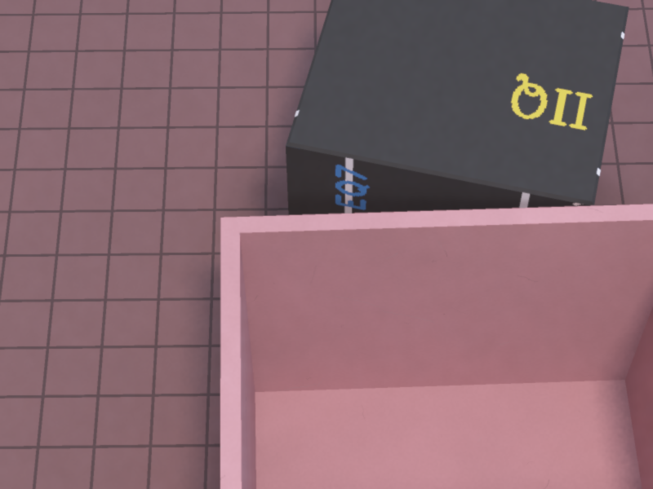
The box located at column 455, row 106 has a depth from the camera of thirty-nine centimetres.
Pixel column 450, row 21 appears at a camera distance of forty centimetres.
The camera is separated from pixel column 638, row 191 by forty-seven centimetres.
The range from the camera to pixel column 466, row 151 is thirty-eight centimetres.
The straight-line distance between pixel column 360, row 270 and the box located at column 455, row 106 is five centimetres.
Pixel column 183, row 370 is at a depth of forty-four centimetres.
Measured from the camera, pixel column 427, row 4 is forty centimetres away.
